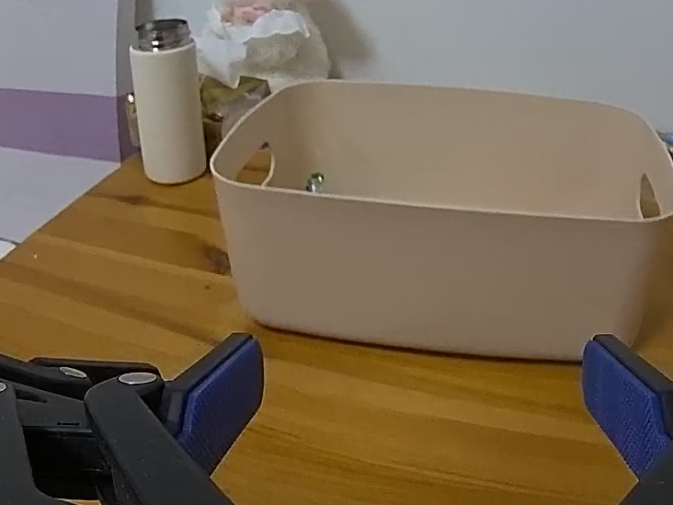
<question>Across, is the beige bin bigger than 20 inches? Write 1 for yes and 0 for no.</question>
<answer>0</answer>
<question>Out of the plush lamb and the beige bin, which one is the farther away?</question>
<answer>Farther: the plush lamb</answer>
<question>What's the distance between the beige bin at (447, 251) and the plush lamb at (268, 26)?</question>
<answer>17.7 inches or so.</answer>
